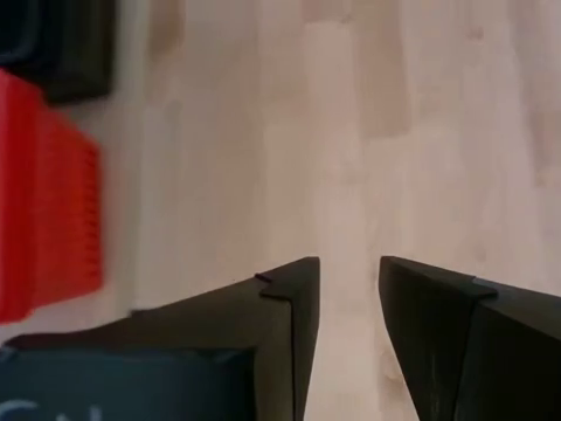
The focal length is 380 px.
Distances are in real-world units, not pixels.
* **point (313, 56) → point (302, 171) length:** 0.137 m
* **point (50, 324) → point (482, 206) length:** 0.439 m
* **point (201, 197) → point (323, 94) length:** 0.167 m
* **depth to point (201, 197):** 0.402 m
